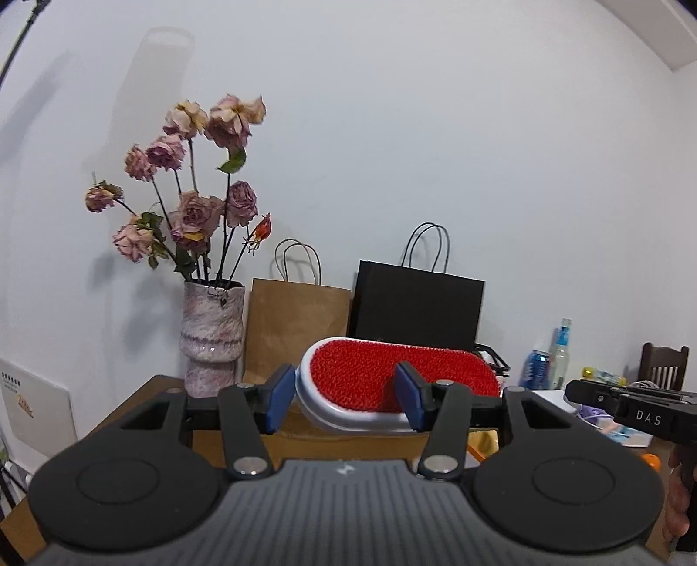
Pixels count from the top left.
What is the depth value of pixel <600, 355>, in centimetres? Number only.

81.9

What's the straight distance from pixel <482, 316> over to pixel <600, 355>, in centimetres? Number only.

52.4

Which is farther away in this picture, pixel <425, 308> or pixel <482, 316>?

pixel <482, 316>

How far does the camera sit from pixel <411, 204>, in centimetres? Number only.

70.8

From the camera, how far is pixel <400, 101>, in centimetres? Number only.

68.2

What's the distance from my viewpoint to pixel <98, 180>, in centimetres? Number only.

61.7

